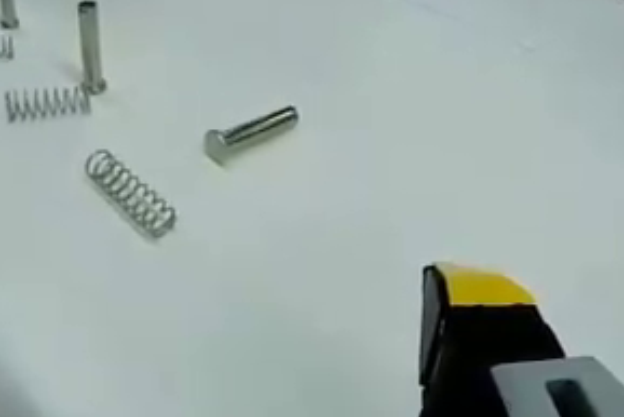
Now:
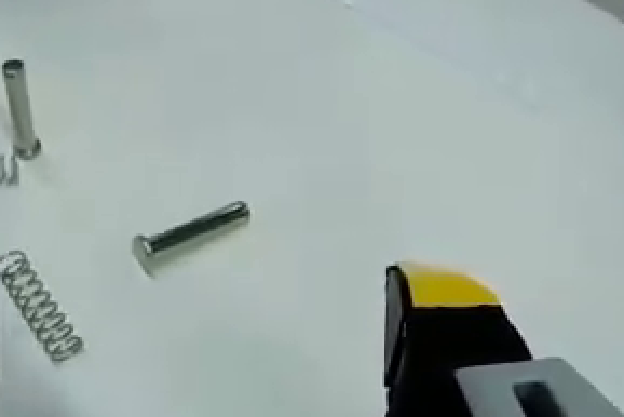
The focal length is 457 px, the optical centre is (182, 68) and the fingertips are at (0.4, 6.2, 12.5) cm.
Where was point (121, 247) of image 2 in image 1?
[196, 144]
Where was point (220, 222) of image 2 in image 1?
[276, 122]
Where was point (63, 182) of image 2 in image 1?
[132, 105]
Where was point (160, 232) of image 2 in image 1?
[230, 128]
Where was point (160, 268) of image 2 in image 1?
[231, 159]
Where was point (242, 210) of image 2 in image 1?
[292, 114]
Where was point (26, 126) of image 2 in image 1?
[95, 62]
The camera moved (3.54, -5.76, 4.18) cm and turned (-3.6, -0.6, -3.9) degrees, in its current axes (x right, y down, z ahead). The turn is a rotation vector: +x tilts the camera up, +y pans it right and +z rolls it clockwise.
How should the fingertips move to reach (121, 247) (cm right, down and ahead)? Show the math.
Match in image 1: (196, 144)
Lens distortion: too large to triangulate
Depth ≈ 20.5 cm
Right of the camera ≈ -2.9 cm
Down from the camera ≈ 8.5 cm
Offset = (right, down, depth) − fingertips = (-2.9, 8.5, 20.5) − (0.4, 6.2, 12.5) = (-3.3, 2.3, 8.0) cm
Is that point where the fingertips would close? no
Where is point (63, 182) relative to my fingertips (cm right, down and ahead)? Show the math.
Match in image 1: (132, 105)
Lens distortion: small
With the camera's turn undone = (132, 105) rotated by (3.6, 0.6, 3.9) degrees = (136, 73)
Disparity in y = 73 − 182 = -109 px
Pixels from centre = 73 − 68 = 5 px
Depth = (focal length × move down − pixels from centre × move ahead) ÷ disparity = (457 × (-5.76) − 5 × 4.18) ÷ (-109) = (-2632.32 − 20.9) ÷ (-109) = -2653.22 ÷ (-109) = 24.3 cm
Right of the camera ≈ -6.6 cm
Down from the camera ≈ 6.4 cm
Offset = (right, down, depth) − fingertips = (-6.6, 6.4, 24.3) − (0.4, 6.2, 12.5) = (-7.0, 0.2, 11.8) cm
Is that point where the fingertips would close? no
